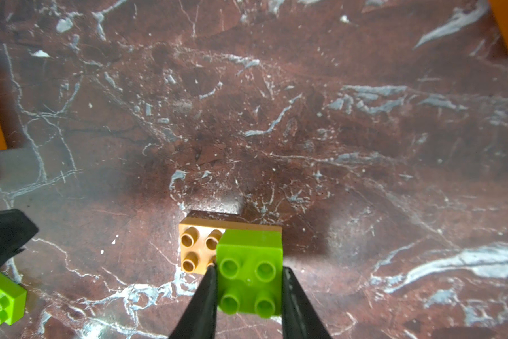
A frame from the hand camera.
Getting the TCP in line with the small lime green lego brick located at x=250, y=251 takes 0.000 meters to the right and 0.016 meters up.
